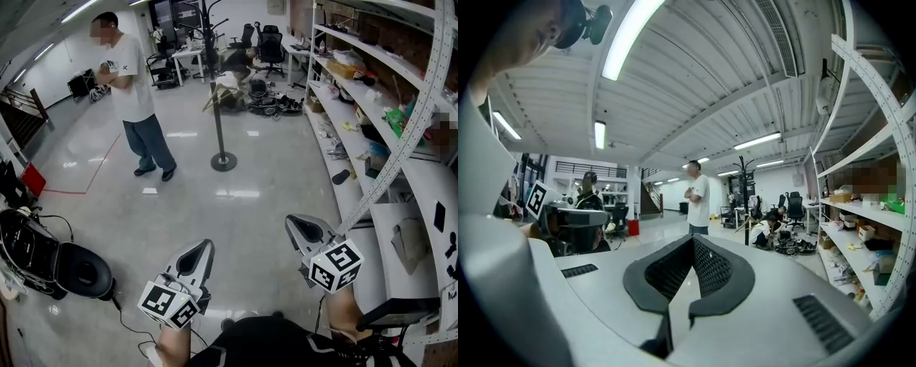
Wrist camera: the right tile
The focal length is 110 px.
| depth offset point (717, 166) relative to point (751, 94) | 4.57 meters |
| estimated depth of the crouched person at pixel (763, 232) | 1.86 meters |
| point (663, 178) / the crouched person at pixel (763, 232) distance | 4.70 meters |
| closer to viewer point (663, 178) vs point (609, 238) | Point (609, 238) |
